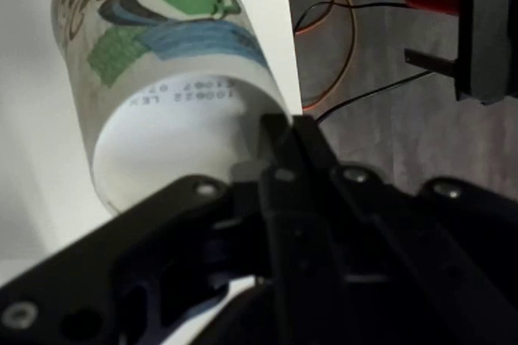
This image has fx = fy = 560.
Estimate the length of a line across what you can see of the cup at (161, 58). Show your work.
Physical size ≈ 6.3 cm
Edge pixels: (71, 85), (253, 32)
Size in pixels = √((253 − 71)² + (85 − 32)²) = 190 px
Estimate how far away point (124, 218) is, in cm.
11.0
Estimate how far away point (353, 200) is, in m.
0.118
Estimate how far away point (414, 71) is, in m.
1.393
